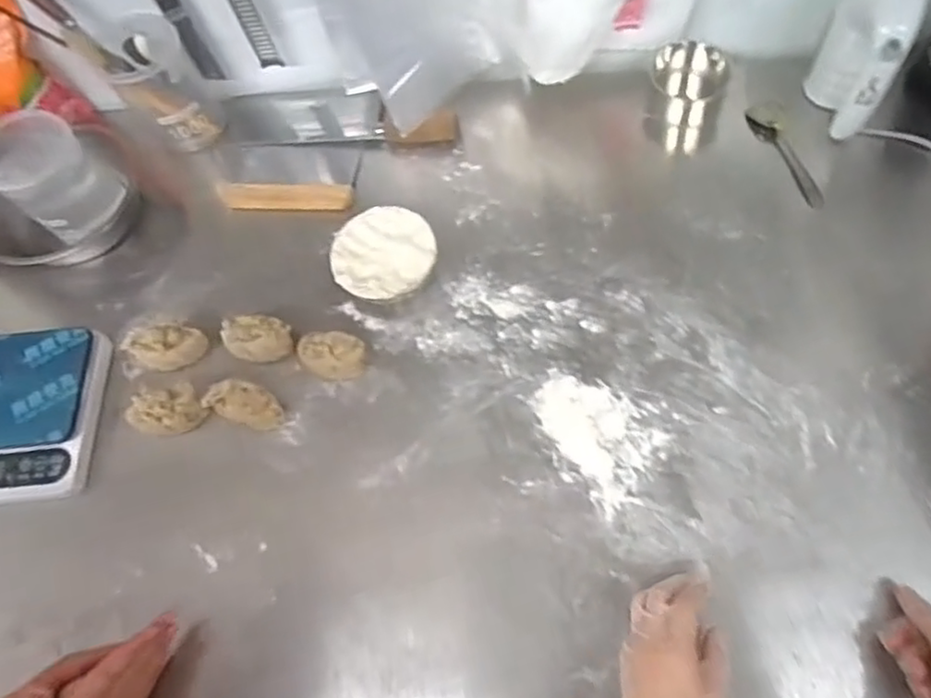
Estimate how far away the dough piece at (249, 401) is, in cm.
65.5
